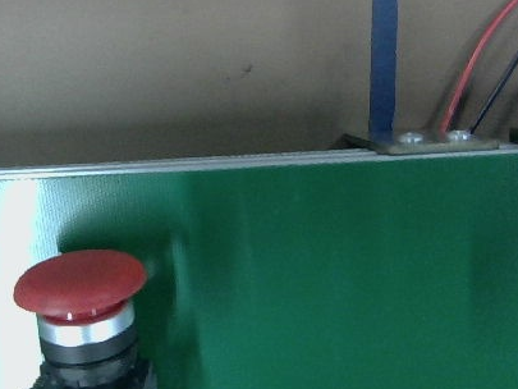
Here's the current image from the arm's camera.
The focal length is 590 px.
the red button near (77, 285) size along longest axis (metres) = 0.037
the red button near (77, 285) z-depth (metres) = 0.169
